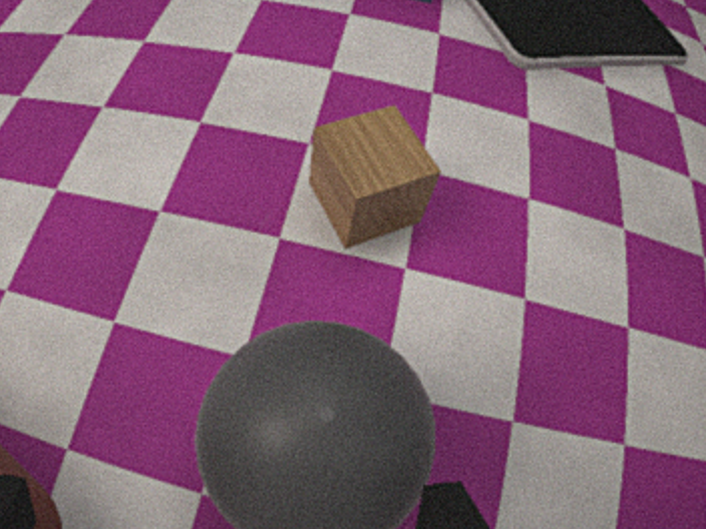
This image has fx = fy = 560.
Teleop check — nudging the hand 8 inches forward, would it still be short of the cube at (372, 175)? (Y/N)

N.

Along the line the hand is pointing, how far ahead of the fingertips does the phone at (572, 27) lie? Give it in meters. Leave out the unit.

0.205

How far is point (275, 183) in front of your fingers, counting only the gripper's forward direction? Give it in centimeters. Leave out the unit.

13.3

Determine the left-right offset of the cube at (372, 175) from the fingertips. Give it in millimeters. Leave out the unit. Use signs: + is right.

47

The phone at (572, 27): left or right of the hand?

right

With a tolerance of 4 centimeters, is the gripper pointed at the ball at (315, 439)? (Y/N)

Y.

